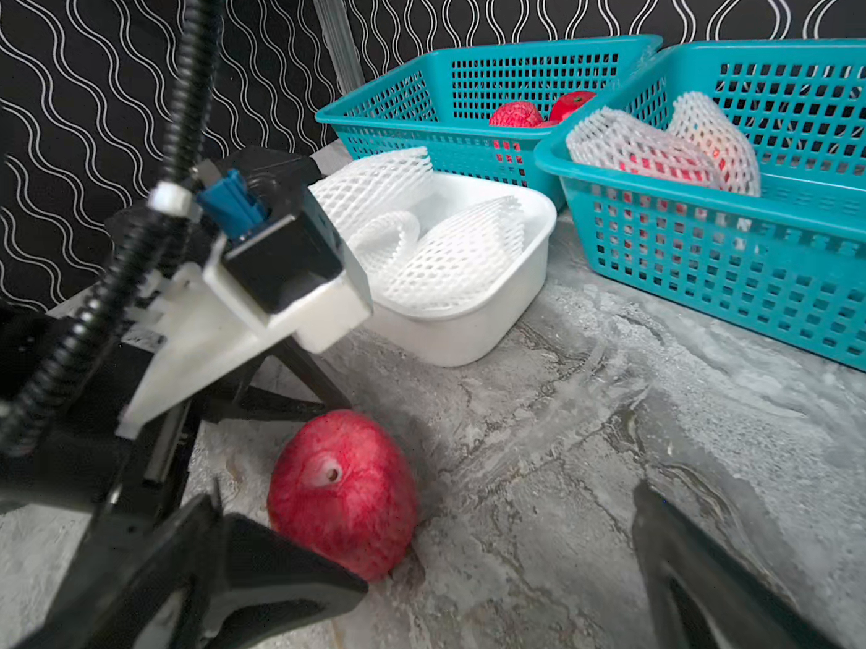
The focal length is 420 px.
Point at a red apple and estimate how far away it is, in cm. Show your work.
Location: (340, 489)
Edge pixels: (282, 453), (414, 525)
Apparent span = sqrt((414 - 282)^2 + (525 - 453)^2) = 150 px
Actual span ≈ 7.4 cm
Depth = focal length * actual span / apparent span = 420 * 7.4 / 150 = 20.7 cm
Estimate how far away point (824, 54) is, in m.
0.33
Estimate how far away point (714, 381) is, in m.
0.26
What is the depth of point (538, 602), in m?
0.20
